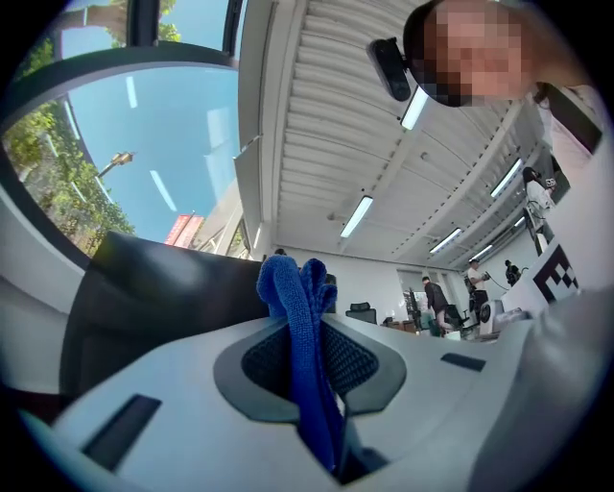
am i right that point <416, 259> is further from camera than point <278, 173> Yep.
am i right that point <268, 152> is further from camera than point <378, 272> Nope.
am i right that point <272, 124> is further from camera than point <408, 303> Nope.
